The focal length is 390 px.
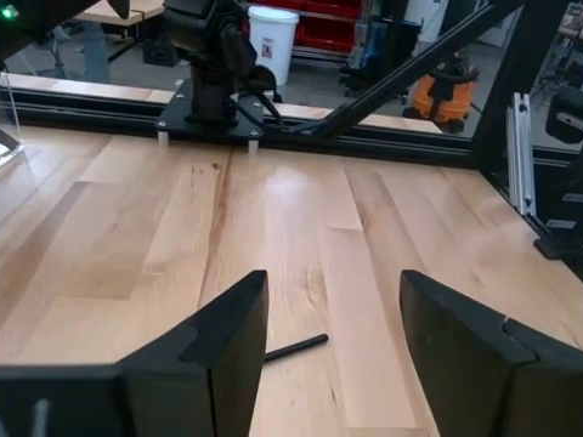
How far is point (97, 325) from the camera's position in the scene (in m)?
0.250

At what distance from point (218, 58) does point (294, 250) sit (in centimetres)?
24.6

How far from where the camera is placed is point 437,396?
8.3 cm

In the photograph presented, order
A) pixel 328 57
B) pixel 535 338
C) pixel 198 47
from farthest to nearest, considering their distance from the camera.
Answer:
pixel 328 57, pixel 198 47, pixel 535 338

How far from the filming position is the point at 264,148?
503mm

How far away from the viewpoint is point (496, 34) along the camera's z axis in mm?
449

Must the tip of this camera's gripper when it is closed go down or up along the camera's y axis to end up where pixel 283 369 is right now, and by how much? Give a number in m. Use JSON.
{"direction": "down", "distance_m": 0.073}

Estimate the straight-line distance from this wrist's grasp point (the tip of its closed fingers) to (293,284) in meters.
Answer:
0.197

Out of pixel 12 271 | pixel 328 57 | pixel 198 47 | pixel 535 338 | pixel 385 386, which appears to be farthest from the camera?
pixel 328 57

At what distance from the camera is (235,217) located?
36.8 centimetres

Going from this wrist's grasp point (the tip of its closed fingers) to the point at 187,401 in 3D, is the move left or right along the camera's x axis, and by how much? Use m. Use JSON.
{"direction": "left", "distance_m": 0.026}

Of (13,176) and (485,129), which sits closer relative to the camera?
(13,176)

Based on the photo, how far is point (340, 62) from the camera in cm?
362.2

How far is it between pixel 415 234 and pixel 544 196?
294 mm

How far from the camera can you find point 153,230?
33.8 cm

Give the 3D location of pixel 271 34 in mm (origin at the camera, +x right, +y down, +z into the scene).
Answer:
(-153, -1406, 3008)

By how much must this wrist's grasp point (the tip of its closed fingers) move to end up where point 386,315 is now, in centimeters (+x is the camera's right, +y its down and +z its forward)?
(5.8, 5.2, 18.0)

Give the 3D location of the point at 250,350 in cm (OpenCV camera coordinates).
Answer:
(-0.9, 2.8, 8.3)

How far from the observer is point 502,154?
511 millimetres

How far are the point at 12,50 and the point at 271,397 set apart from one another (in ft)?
1.044

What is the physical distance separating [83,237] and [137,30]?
5.292 ft

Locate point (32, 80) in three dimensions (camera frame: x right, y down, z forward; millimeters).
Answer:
(-379, -202, 581)

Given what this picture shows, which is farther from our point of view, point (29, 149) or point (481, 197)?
point (481, 197)

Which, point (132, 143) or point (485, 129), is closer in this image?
point (132, 143)

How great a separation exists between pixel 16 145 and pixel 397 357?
0.443m

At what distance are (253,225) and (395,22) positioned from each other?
137.68 inches

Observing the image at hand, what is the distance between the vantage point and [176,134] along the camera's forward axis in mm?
479
